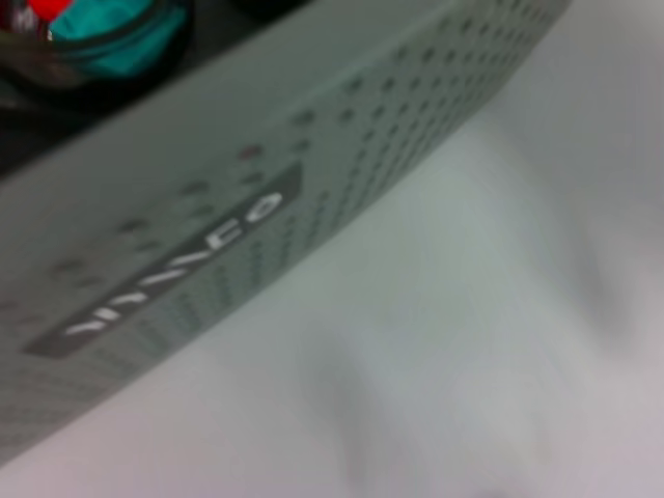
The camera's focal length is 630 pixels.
Query: depth from camera for pixel (100, 383)
Roughly is fine. Don't use digits.
Result: Seventeen centimetres.
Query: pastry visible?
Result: No.
Query: Find a storage bin and give the pixel.
Result: (311, 188)
Query: Tell me how much more distant pixel (555, 289) is than pixel (26, 353). Roughly is fine. Don't use digits.
Result: Thirteen centimetres.
